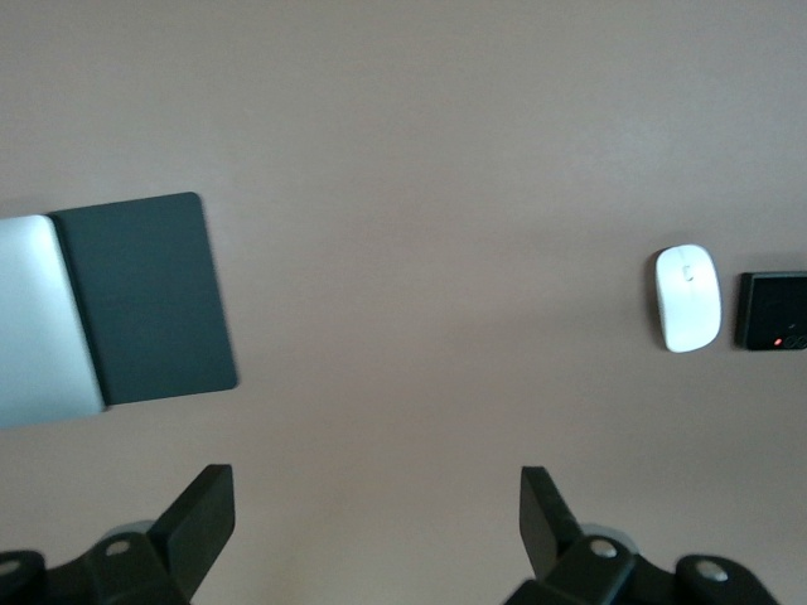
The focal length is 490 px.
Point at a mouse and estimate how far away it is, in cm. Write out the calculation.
Pixel: (687, 299)
Edges: (681, 245), (697, 349)
Apparent span = sqrt((697 - 681)**2 + (349 - 245)**2) = 105 px
Physical span ~ 11.0 cm
Distance = focal length * physical span / apparent span = 490 * 11.0 / 105 = 51.3 cm
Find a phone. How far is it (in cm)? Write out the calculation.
Pixel: (772, 311)
Edges: (770, 272), (770, 351)
Apparent span = 351 - 272 = 79 px
Physical span ~ 8.4 cm
Distance = focal length * physical span / apparent span = 490 * 8.4 / 79 = 52.1 cm
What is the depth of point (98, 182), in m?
0.48
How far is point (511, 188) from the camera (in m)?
0.49
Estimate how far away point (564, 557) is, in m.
0.10
